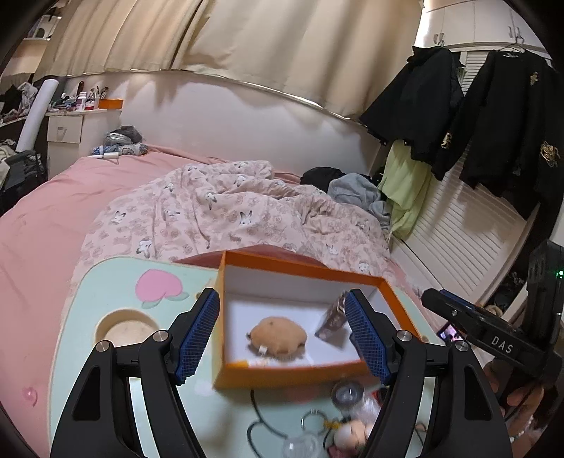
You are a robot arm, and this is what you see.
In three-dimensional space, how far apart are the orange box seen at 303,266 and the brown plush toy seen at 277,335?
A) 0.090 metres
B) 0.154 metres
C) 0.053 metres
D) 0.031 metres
A)
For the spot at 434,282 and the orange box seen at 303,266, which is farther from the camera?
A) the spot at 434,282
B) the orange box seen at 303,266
A)
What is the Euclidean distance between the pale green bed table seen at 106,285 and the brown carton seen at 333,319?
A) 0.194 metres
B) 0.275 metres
B)
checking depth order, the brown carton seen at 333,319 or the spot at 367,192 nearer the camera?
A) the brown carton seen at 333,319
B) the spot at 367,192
A)
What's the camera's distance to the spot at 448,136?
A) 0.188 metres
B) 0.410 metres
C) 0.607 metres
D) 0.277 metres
C)
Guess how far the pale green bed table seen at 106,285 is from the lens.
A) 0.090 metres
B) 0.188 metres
B)
